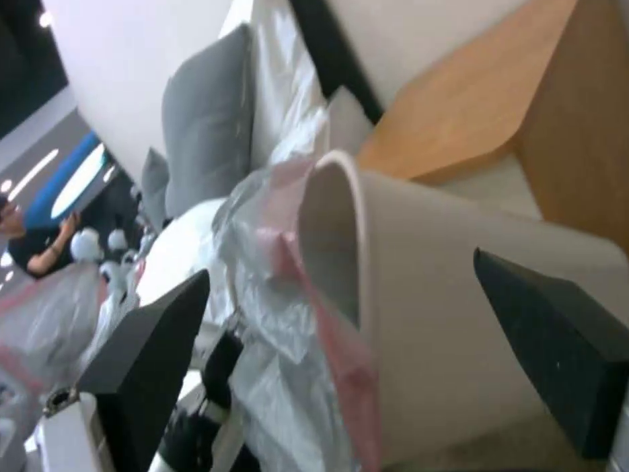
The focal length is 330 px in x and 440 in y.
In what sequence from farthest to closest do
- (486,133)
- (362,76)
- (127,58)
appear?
(127,58) → (362,76) → (486,133)

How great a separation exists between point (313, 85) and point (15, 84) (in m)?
5.025

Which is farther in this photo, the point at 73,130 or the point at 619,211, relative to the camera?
the point at 73,130

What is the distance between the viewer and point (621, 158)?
0.458 m

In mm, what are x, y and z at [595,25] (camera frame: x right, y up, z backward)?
(379, 214, -436)

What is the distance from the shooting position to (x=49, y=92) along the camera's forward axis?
4.304 meters

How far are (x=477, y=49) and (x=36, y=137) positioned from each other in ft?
17.917

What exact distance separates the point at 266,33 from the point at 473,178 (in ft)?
1.911

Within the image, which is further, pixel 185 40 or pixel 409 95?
pixel 185 40

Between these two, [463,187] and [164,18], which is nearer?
[463,187]

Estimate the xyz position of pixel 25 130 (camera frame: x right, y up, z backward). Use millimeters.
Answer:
(-3722, 1022, -4215)

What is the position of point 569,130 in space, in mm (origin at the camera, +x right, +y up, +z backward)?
(306, 95, -386)

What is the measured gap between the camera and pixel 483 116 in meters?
0.401

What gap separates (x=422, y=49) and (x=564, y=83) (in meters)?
0.381

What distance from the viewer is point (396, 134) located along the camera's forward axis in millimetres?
597

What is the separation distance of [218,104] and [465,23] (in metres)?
0.542

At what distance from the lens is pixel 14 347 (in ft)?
2.203

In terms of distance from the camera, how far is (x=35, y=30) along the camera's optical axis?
406.3 centimetres

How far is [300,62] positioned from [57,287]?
2.381ft

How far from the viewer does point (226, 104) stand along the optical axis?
76.7cm

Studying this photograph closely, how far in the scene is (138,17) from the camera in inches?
53.72

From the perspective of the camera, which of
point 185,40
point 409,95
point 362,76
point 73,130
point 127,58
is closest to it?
point 409,95

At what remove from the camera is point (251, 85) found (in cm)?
80.0
